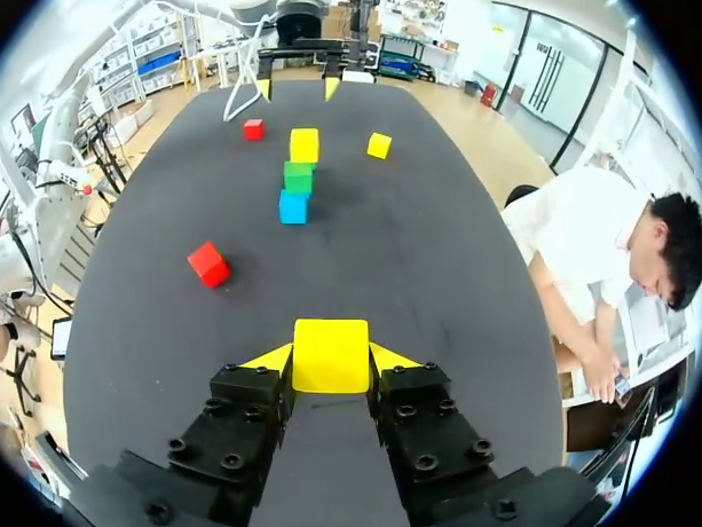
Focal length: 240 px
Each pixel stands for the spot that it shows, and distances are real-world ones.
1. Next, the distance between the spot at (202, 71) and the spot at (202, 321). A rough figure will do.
I get 443 centimetres.
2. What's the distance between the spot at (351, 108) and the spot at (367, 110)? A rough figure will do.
They're about 4 centimetres apart.
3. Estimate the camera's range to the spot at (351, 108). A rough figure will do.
About 48 centimetres from the camera.
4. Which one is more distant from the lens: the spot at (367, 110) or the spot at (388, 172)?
The spot at (367, 110) is the more distant one.
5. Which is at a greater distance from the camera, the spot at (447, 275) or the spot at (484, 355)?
I'd go with the spot at (447, 275).
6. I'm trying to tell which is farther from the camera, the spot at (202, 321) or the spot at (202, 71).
That's the spot at (202, 71).
